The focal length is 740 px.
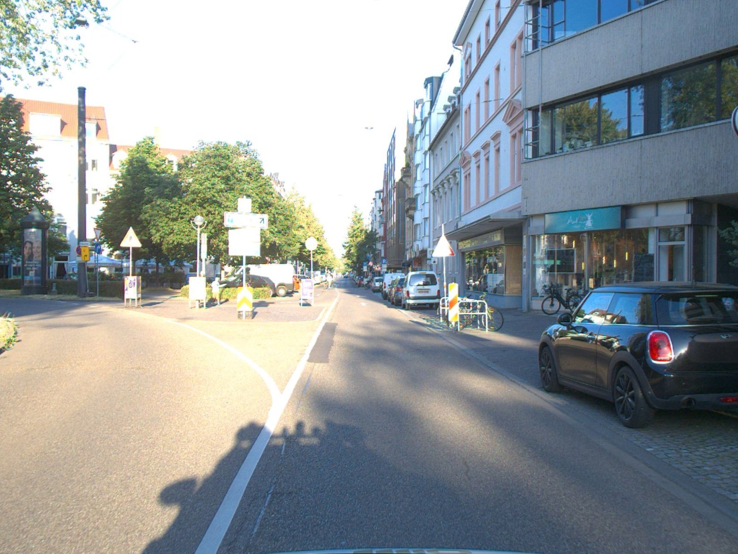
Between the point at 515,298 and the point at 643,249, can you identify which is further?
the point at 515,298

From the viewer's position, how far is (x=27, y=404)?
916 cm

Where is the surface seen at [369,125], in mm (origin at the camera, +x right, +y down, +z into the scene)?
(41, -7015, 36249)

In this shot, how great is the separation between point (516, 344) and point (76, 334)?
1111 centimetres

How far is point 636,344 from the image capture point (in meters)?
7.54

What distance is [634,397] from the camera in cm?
763

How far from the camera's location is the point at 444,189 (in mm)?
54678

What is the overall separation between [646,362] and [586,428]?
0.90 metres

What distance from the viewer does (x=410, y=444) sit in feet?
22.6

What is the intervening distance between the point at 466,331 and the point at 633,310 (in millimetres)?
13569

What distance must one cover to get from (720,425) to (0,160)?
50.8m

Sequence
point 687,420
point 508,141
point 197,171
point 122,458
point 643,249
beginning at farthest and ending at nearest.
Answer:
point 197,171 > point 508,141 > point 643,249 > point 687,420 > point 122,458

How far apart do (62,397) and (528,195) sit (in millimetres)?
21834

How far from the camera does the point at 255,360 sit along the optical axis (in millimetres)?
13627

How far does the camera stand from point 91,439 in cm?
719

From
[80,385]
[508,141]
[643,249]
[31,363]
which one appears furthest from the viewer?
[508,141]

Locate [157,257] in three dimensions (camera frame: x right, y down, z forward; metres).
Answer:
(-18.14, -1.56, 64.09)

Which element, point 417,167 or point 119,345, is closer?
point 119,345

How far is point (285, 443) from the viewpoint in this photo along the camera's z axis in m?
6.95

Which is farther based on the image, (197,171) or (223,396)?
(197,171)

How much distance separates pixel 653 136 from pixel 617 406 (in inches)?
649

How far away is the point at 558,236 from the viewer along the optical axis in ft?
94.5

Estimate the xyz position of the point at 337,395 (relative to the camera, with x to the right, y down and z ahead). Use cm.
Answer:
(-41, 148, 981)
